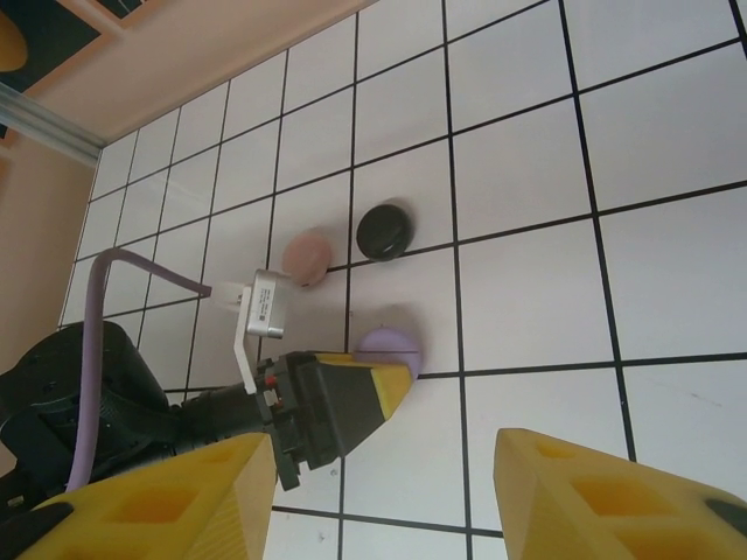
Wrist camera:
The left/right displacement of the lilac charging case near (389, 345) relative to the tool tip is 1 cm right.
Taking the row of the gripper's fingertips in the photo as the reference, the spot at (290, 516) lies below it.
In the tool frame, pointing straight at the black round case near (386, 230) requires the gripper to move down.
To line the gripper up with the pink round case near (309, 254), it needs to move 6 cm left.
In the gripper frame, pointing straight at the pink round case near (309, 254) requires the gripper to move down.
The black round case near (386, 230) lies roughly 29 cm from the fingertips.
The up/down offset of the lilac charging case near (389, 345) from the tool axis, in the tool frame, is 12 cm down.
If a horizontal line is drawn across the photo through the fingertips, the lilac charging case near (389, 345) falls above it.
